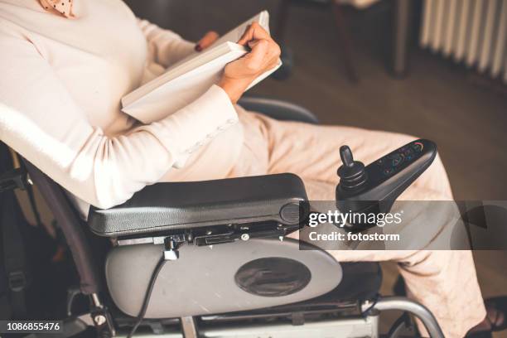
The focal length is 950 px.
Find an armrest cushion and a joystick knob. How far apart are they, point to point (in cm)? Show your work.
Armrest cushion: at (202, 205), depth ≈ 142.8 cm
Joystick knob: at (350, 170), depth ≈ 143.7 cm
Offset in the image plane ≈ 23.0 cm
Depth offset = 143.7 − 142.8 = 0.9 cm
Total distance = √(offset in the image plane² + depth offset²) = √(23.0² + 0.9²) = 23.0 cm
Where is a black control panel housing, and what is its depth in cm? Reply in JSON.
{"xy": [385, 180], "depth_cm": 144.5}
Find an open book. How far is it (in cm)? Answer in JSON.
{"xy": [190, 77], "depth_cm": 150.1}
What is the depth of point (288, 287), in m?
1.55
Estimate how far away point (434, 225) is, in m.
1.58
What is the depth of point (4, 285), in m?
1.63
